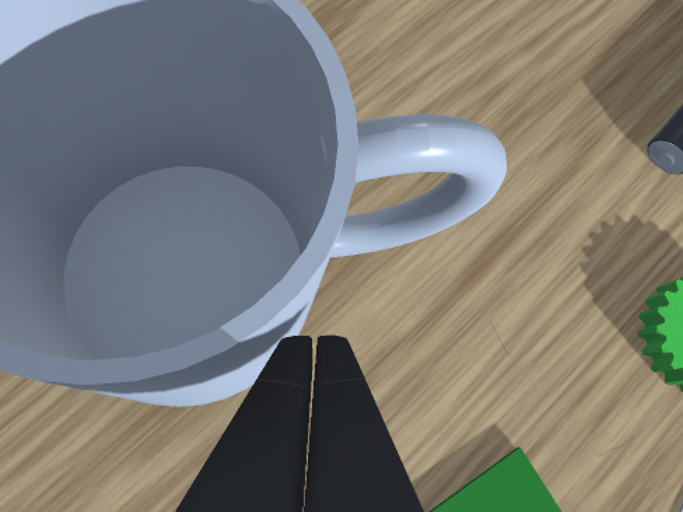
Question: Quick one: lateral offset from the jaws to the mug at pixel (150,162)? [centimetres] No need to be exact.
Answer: left 5 centimetres

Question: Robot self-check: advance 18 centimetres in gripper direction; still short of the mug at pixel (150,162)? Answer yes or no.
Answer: no

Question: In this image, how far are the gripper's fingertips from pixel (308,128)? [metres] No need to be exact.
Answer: about 0.04 metres

